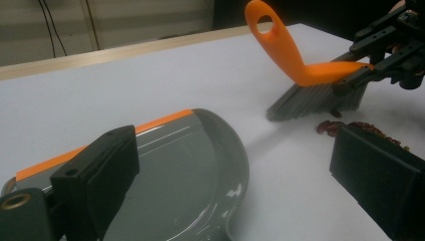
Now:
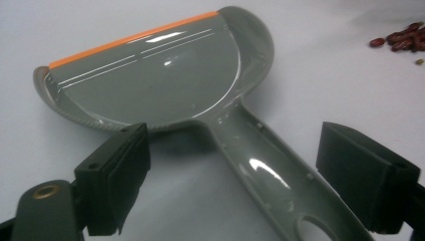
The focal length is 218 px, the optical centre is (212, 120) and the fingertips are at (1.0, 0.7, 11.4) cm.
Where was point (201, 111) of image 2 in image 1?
[182, 230]
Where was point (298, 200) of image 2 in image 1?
out of view
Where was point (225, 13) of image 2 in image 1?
[198, 113]
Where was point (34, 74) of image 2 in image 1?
[4, 188]
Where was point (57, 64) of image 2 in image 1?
[26, 174]
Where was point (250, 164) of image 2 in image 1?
out of view
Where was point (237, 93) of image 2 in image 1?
[218, 211]
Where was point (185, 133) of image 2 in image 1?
out of view
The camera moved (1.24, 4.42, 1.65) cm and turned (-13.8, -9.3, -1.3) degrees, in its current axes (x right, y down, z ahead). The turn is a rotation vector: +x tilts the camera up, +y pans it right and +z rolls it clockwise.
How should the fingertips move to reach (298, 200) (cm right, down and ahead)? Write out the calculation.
Same point in image 1: out of view, so can't triangulate
Depth ≈ 10.2 cm
Right of the camera = (x − centre x) × depth ÷ focal length = (298 − 212) × 10.2 ÷ 218 = 4.0 cm
Down from the camera = (y − centre y) × depth ÷ focal length = (200 − 120) × 10.2 ÷ 218 = 3.7 cm
From the fingertips = (right, down, depth) − fingertips = (4.0, 3.7, 10.2) − (1.0, 0.7, 11.4) = (3.0, 3.0, -1.2) cm
If I closed now, would that point be between the fingertips? no
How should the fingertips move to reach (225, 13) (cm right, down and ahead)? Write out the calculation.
Same point in image 1: (198, 113)
Lens distortion: small
Without the rotation = (198, 113) rotated by (13.8, 9.3, 1.3) degrees = (235, 59)
Parallax in y = 59 − 13 = 46 px
Pixels from centre = 59 − 120 = -61 px
Depth = (focal length × move down − pixels from centre × move ahead) ÷ parallax = (218 × 4.42 − (-61) × 1.65) ÷ 46 = (963.56 − (-100.65)) ÷ 46 = 1064.21 ÷ 46 = 23.1 cm
Right of the camera = (x − centre x) × depth ÷ focal length = (225 − 212) × 23.1 ÷ 218 = 1.4 cm
Down from the camera = (y − centre y) × depth ÷ focal length = (13 − 120) × 23.1 ÷ 218 = -11.3 cm
From the fingertips = (right, down, depth) − fingertips = (1.4, -11.3, 23.1) − (1.0, 0.7, 11.4) = (0.4, -12.0, 11.7) cm
If I closed now, would that point be between the fingertips? no
